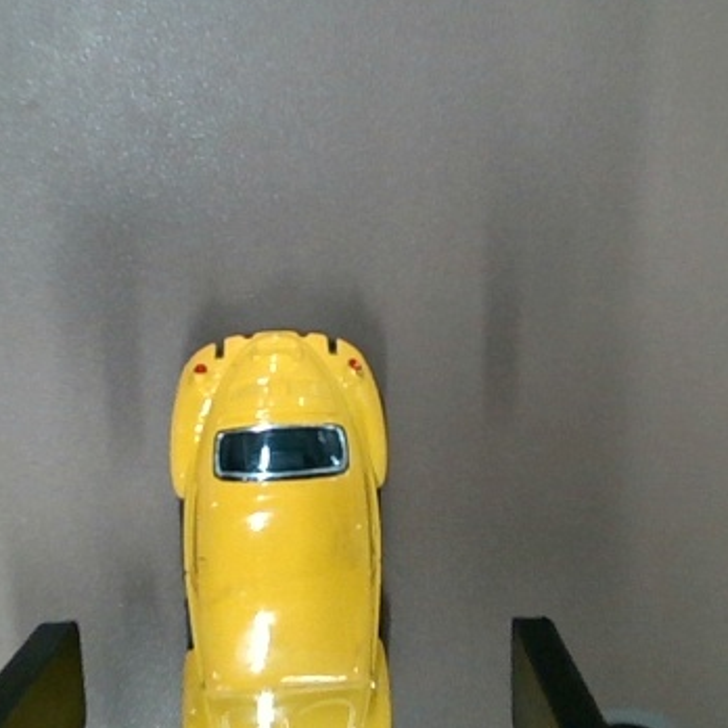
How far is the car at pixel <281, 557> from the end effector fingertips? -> Approximately 1.7 centimeters.
